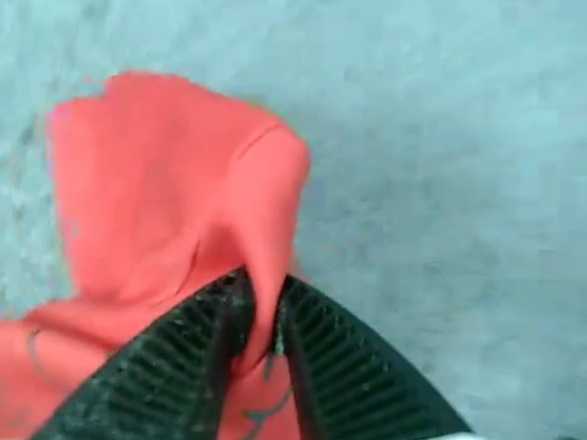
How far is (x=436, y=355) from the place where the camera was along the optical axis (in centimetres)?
25.3

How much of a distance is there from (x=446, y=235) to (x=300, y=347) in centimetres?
16.1

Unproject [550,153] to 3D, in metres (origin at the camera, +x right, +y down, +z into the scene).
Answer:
(0.119, -0.031, 0.255)

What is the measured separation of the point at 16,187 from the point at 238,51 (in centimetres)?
11.6

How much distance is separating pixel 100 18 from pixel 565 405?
10.87 inches

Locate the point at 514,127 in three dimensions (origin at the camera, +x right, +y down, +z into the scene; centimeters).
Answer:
(10.2, -4.3, 25.4)

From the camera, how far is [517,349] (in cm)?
25.5

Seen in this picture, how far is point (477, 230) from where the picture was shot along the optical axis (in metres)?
0.254

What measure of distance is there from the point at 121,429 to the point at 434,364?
194mm

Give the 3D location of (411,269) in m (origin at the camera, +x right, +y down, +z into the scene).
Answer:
(0.054, 0.023, 0.253)

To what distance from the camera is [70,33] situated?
0.248 meters

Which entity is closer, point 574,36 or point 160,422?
point 160,422

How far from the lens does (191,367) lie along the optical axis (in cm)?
9.8

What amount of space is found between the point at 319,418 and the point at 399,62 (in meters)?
0.199

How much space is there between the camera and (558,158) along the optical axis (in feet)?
0.838

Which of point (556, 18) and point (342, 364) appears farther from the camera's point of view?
point (556, 18)

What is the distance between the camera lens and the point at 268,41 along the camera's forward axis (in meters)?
0.251

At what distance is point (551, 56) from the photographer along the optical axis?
25.5 centimetres

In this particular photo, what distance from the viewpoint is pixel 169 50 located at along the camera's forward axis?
0.249 metres

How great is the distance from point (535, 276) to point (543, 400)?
0.186ft
